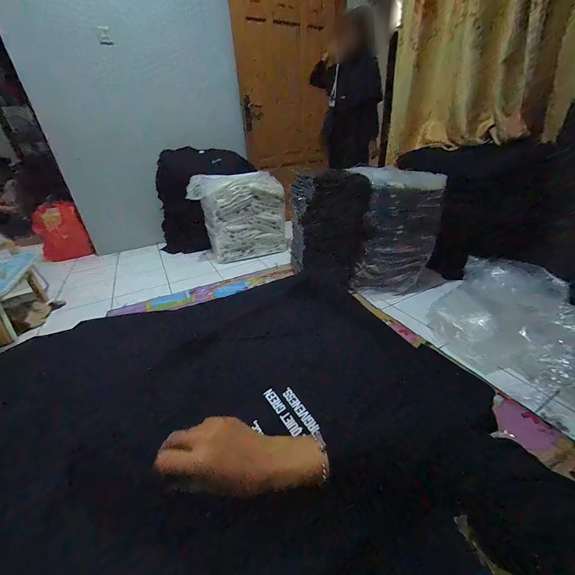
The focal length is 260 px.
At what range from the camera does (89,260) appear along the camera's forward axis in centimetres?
209.1

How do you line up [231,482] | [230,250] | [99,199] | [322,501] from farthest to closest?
[99,199], [230,250], [322,501], [231,482]

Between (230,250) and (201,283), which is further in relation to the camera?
(230,250)

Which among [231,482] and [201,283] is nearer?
[231,482]

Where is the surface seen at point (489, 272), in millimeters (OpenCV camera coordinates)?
(939, -72, 1210)

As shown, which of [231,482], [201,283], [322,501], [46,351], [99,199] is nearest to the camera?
[231,482]

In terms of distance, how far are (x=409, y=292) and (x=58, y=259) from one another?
254.6 cm

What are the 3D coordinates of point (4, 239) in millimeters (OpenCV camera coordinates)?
(-1872, -318, 1721)

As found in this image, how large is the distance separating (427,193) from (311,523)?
1.208 metres

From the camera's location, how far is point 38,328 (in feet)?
4.188

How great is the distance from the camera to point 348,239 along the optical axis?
1285 mm

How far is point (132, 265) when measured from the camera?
76.89 inches

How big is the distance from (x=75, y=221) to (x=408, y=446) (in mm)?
2594

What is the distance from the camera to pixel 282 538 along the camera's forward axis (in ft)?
1.254

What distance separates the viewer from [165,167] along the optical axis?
6.586ft

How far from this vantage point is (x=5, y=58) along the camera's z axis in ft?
5.366

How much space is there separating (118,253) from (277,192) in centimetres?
144.6

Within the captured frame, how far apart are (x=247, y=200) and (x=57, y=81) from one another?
52.76 inches

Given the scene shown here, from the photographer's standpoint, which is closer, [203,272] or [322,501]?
[322,501]

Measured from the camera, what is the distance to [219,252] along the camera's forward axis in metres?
1.826

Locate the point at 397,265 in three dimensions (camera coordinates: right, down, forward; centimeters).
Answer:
(54.2, -10.6, 128.0)

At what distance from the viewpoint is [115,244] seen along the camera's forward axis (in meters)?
2.190

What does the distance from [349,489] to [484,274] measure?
122.5 cm
